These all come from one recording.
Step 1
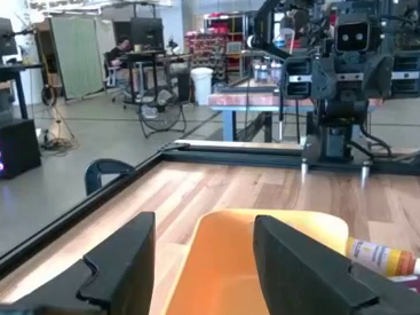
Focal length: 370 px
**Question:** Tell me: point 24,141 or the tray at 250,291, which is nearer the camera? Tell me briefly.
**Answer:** That's the tray at 250,291.

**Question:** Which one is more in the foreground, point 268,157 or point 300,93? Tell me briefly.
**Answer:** I'd say point 300,93.

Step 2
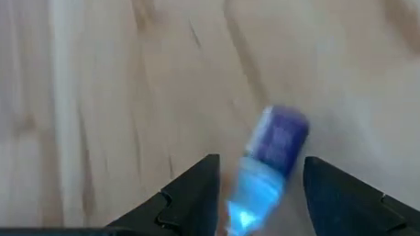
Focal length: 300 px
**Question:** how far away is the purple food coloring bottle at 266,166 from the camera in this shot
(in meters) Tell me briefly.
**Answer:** Maybe 0.10 metres.

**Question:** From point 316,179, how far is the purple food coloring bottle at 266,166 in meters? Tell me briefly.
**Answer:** Around 0.02 metres, point to point.

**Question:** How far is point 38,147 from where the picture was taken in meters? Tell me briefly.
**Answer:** About 0.14 metres.

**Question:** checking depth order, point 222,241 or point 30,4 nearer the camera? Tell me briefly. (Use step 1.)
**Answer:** Point 222,241 is closer to the camera.

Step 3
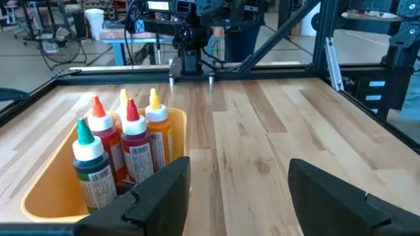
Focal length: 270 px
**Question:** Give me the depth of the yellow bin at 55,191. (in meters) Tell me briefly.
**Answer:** It's 0.28 metres away.

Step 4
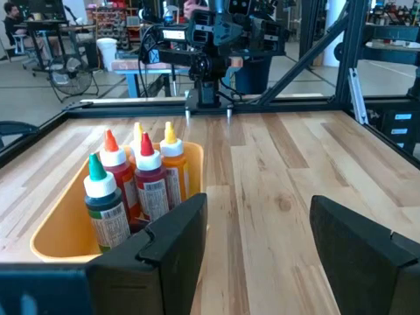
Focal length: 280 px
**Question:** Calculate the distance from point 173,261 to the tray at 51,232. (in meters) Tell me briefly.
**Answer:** The distance is about 0.24 metres.

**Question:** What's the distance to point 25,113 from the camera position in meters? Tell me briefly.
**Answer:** The depth is 3.39 metres.

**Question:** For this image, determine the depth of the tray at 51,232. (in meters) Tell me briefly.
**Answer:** 0.27 metres from the camera.

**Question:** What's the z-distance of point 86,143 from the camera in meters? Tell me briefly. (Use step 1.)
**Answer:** It's roughly 4.25 metres from the lens.

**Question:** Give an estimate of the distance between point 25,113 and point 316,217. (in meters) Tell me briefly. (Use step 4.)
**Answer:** My estimate is 3.94 metres.

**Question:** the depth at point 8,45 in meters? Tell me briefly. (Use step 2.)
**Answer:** Somewhere near 0.16 metres.

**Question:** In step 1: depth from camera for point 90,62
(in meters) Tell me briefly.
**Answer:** It's about 3.54 metres away.

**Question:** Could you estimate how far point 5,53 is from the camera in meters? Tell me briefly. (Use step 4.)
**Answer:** Around 5.27 metres.

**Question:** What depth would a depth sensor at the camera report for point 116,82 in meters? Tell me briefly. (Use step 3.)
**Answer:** Approximately 0.76 metres.

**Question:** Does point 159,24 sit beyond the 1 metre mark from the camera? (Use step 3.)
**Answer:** no

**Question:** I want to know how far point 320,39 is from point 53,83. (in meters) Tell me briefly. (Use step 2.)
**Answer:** That's roughly 0.13 metres.

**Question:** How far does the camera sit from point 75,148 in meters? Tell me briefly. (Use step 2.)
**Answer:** It's 0.13 metres away.

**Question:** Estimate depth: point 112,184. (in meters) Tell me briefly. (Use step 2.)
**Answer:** 0.12 metres or so.

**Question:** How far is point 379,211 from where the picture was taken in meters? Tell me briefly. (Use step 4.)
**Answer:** 0.36 metres.

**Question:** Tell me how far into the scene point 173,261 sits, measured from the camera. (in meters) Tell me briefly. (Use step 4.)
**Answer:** Maybe 0.07 metres.

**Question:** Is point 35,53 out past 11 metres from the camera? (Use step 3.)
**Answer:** no

